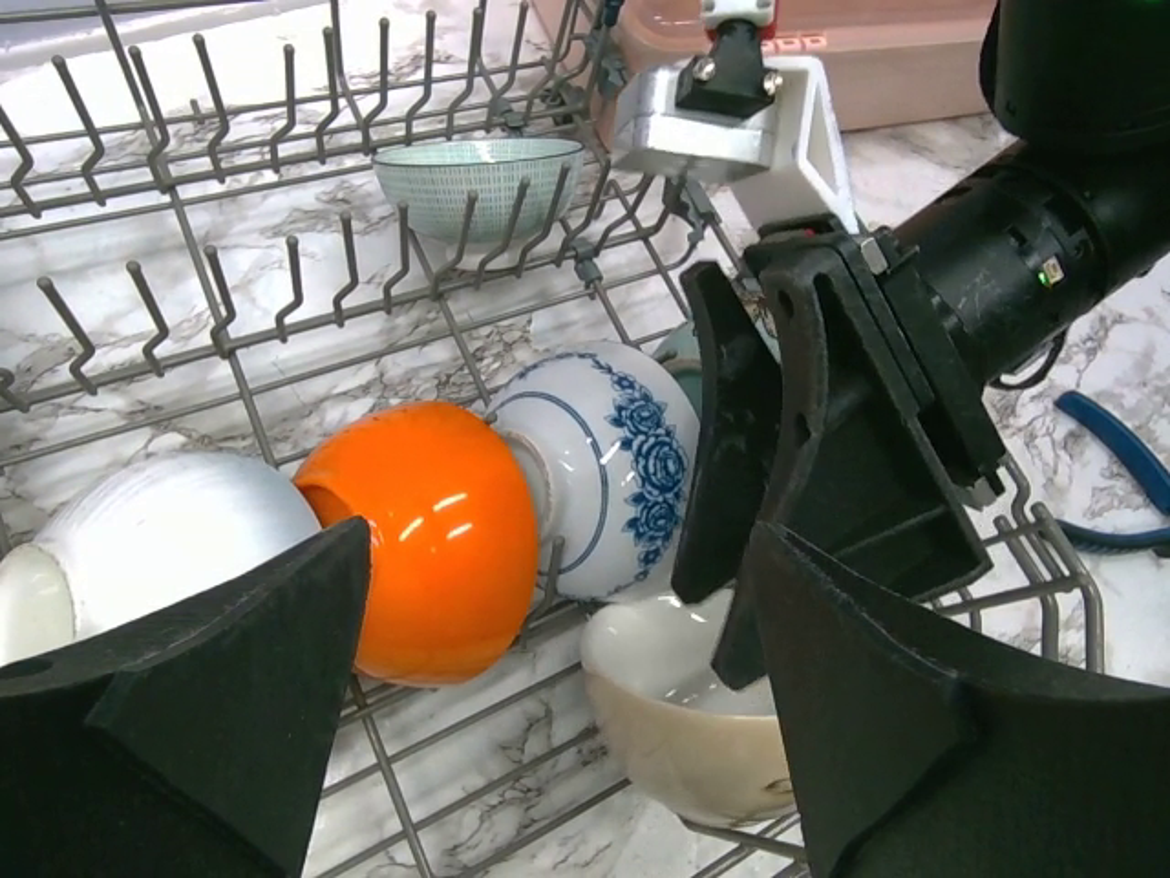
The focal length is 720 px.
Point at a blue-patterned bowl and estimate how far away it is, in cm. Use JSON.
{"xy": [595, 467], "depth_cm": 27.5}
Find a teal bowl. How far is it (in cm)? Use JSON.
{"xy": [478, 183], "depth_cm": 34.4}
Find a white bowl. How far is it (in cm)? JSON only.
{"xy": [156, 531], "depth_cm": 21.8}
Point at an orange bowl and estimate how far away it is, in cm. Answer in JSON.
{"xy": [412, 538], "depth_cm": 25.0}
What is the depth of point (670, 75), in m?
0.194
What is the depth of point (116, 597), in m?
0.205
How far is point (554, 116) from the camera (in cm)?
49.4
